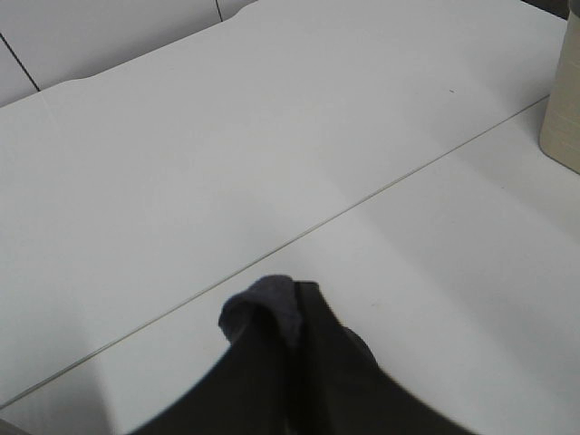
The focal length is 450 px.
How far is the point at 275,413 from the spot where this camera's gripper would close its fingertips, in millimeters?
56

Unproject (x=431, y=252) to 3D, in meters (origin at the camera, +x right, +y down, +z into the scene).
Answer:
(0.167, 0.064, 0.521)

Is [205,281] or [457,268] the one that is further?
[205,281]

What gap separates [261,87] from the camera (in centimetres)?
78.0

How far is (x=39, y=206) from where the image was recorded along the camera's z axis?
67.1 centimetres

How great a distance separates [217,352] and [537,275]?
13.87 inches

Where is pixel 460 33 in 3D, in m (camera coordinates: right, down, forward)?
(0.301, -0.285, 0.786)

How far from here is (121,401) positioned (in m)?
0.47

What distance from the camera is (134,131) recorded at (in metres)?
0.75

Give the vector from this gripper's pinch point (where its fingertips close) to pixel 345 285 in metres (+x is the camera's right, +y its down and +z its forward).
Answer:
(0.066, 0.068, 0.390)

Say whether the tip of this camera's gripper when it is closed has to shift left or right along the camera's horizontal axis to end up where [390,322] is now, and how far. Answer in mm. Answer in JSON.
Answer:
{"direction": "right", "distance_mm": 108}

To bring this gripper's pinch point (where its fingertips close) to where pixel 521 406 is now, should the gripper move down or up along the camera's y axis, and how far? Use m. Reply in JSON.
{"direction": "down", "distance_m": 0.156}

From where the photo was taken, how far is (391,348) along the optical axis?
457mm

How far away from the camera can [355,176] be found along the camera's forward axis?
2.012 ft

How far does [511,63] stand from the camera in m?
0.71

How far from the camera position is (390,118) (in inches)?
26.70

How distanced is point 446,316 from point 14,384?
473 mm

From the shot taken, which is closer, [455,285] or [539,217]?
[455,285]

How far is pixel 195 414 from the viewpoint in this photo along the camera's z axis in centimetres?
6.3

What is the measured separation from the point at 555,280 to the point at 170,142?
1.831 feet

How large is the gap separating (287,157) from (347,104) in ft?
0.46

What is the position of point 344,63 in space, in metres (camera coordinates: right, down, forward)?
(0.099, -0.234, 0.784)

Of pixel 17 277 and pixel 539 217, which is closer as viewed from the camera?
pixel 539 217

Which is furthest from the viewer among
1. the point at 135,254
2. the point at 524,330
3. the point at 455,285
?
the point at 135,254

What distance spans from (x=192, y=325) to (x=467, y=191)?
14.66 inches

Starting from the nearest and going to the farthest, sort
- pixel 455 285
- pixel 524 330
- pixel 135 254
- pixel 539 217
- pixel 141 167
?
1. pixel 524 330
2. pixel 455 285
3. pixel 539 217
4. pixel 135 254
5. pixel 141 167

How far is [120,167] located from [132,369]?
0.33 metres
